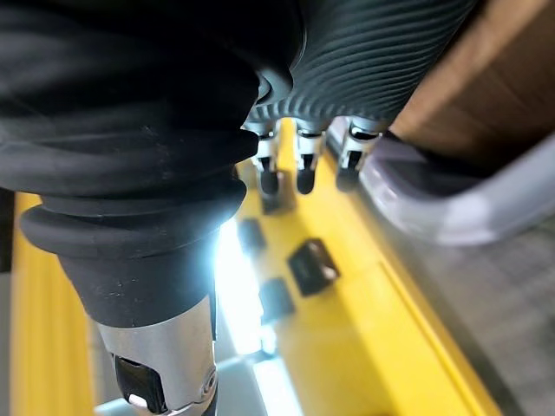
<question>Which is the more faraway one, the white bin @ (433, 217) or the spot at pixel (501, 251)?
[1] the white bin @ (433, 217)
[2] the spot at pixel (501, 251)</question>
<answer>[2] the spot at pixel (501, 251)</answer>
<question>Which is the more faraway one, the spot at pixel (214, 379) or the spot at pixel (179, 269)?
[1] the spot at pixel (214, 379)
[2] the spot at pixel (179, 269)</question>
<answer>[1] the spot at pixel (214, 379)</answer>
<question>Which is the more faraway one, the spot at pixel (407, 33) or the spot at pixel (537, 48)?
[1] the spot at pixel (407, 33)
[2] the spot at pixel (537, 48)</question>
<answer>[2] the spot at pixel (537, 48)</answer>
